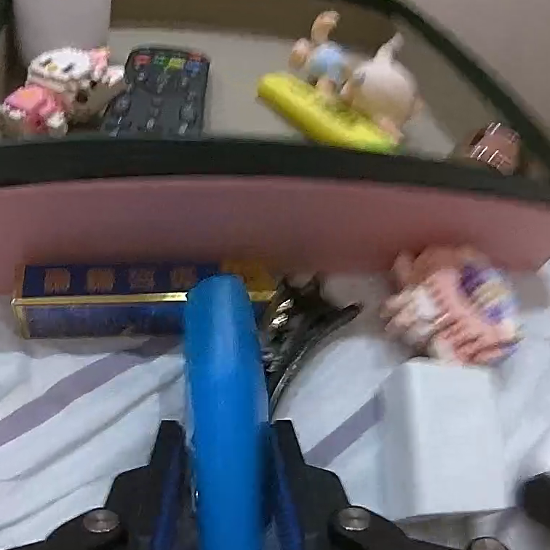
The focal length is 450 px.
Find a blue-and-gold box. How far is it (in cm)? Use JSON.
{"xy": [55, 298], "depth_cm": 12.1}
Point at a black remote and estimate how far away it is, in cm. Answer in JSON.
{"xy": [164, 101], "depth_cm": 18.0}
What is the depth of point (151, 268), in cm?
13.4
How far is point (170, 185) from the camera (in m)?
0.12
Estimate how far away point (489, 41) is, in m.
1.11
